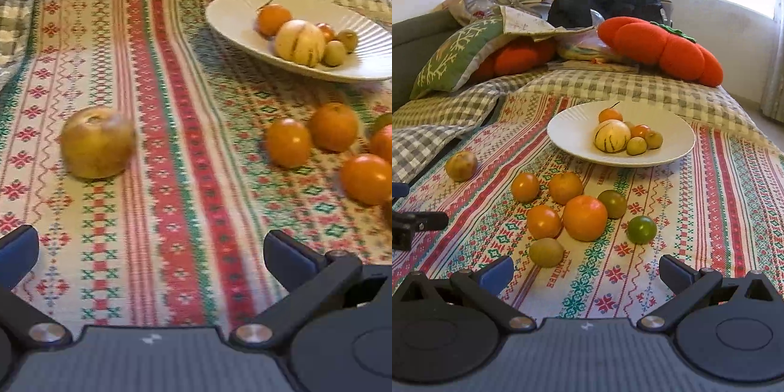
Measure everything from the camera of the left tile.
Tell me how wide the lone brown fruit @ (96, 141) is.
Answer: 0.047 m
